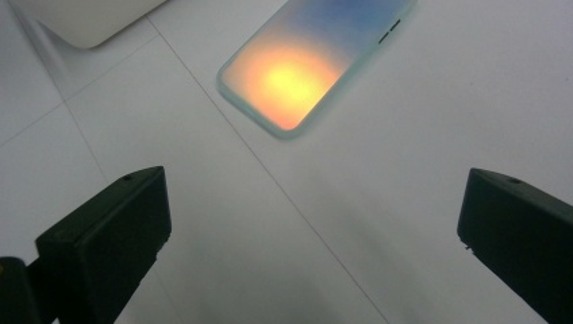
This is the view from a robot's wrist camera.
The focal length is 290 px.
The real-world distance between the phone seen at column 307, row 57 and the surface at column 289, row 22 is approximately 4cm.
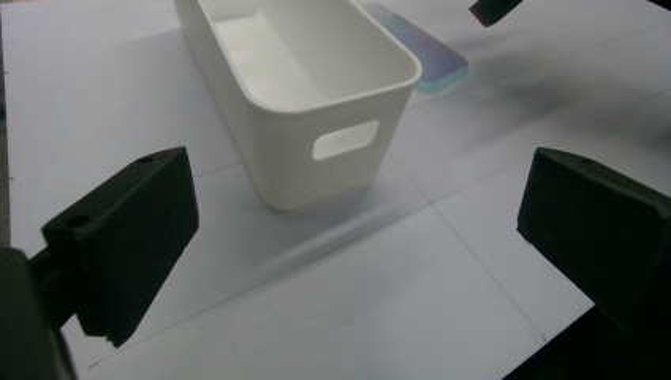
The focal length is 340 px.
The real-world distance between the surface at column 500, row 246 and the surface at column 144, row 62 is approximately 33cm.
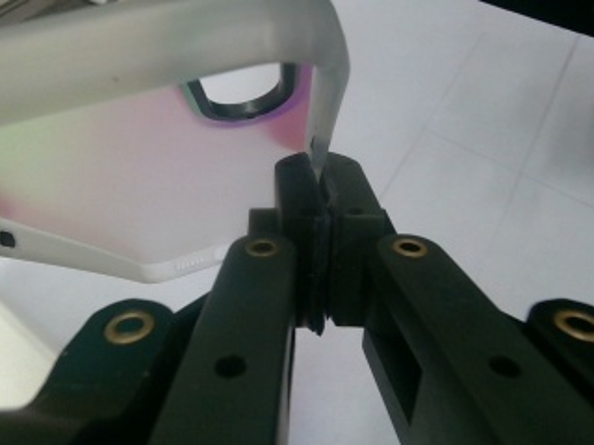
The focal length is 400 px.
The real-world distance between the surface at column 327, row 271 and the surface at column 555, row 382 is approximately 5cm.
